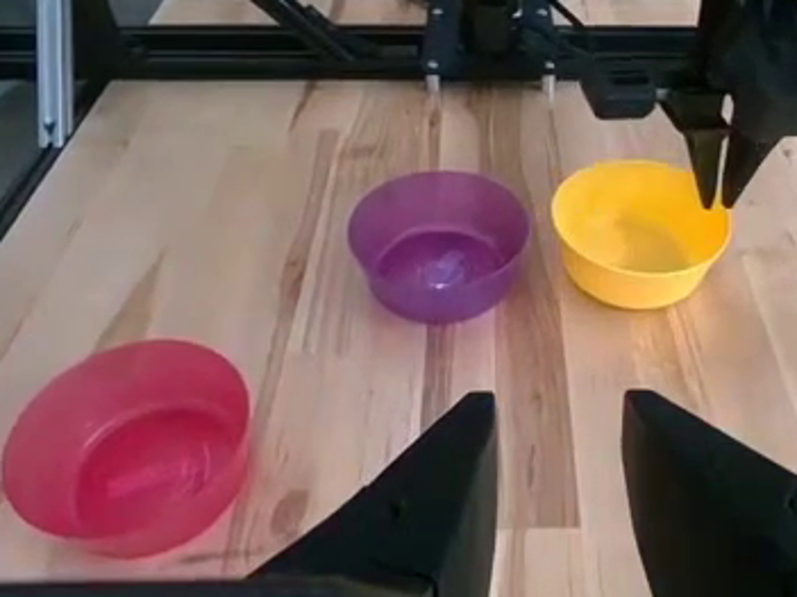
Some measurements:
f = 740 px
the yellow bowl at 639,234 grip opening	114 mm.
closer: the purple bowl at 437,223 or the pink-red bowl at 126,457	The pink-red bowl.
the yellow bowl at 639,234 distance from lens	531 mm.
